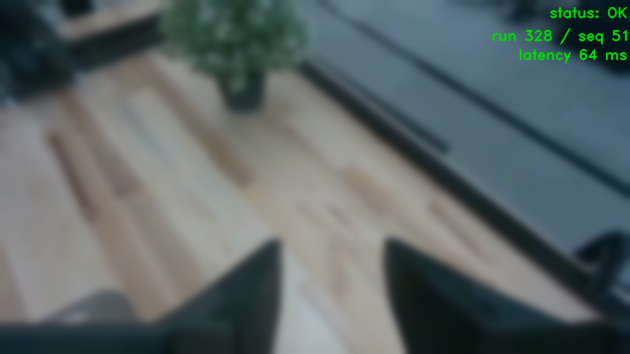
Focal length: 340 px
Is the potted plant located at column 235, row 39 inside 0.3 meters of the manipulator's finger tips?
no
